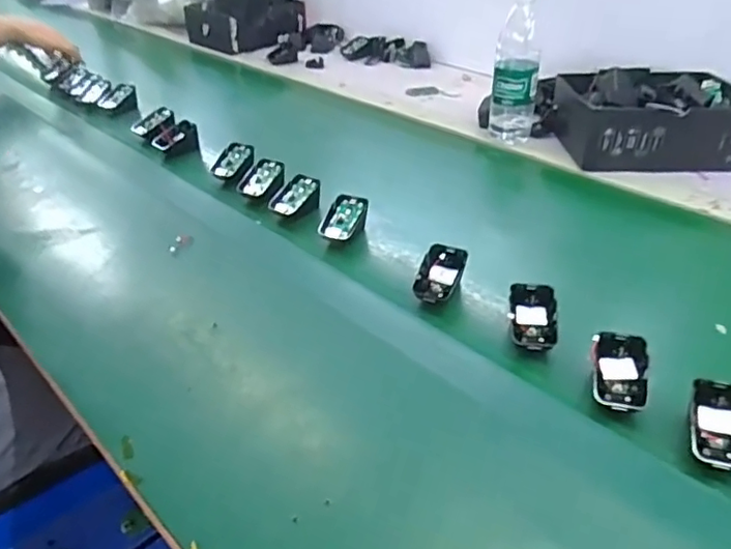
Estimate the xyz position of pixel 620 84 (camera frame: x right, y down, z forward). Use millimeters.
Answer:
(385, -286, 894)

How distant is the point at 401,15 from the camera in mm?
1375

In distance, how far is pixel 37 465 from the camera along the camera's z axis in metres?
0.666

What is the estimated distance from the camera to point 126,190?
89.8 cm

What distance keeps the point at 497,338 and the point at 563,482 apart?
17.8 centimetres

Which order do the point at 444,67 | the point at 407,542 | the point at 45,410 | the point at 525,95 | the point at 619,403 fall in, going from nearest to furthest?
1. the point at 407,542
2. the point at 619,403
3. the point at 45,410
4. the point at 525,95
5. the point at 444,67

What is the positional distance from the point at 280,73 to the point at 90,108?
398 mm

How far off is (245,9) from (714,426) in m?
1.323

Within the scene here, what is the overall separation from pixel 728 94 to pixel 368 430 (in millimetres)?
801

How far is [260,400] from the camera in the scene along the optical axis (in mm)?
533

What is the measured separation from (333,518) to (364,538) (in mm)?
28

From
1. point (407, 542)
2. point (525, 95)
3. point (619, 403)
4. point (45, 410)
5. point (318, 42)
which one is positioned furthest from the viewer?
point (318, 42)

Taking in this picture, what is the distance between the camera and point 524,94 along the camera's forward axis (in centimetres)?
90.1

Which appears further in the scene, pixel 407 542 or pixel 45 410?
pixel 45 410

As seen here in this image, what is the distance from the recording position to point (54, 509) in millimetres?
671

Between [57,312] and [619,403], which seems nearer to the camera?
[619,403]

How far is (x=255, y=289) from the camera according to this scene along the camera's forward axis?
65.6cm

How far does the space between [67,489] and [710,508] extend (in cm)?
64.6

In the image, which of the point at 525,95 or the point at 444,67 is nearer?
the point at 525,95

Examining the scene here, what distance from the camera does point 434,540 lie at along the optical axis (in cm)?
42.3

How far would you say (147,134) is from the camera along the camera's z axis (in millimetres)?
998

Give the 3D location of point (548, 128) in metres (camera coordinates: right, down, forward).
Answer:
(0.300, -0.239, 0.973)

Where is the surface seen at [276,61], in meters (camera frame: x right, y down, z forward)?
(-0.203, -0.487, 1.357)
